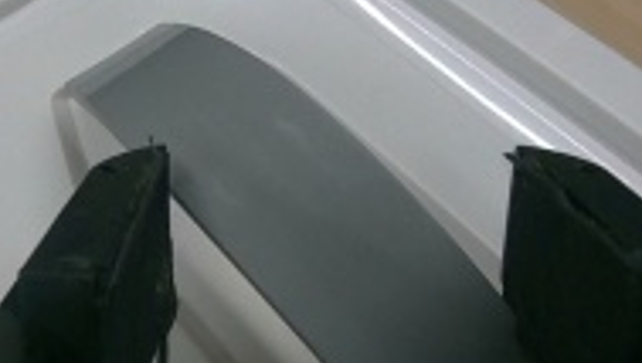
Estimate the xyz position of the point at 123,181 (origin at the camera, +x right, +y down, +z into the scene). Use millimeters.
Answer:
(-25, 0, 92)

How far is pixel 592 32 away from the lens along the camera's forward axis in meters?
0.36

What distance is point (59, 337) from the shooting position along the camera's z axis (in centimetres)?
7.0

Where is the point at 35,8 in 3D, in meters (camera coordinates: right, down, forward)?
(-0.083, -0.050, 0.208)

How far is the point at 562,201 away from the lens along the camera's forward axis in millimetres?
89

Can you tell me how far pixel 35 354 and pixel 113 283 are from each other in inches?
0.39

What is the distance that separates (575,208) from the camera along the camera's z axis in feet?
0.29

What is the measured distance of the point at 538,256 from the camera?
0.10 metres

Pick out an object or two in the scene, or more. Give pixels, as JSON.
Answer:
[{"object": "grey arched handle", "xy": [324, 167]}]

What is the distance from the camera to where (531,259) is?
9.7cm

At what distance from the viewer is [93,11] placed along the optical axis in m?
0.21

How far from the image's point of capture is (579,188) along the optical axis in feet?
0.30

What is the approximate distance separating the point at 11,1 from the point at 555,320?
175 mm
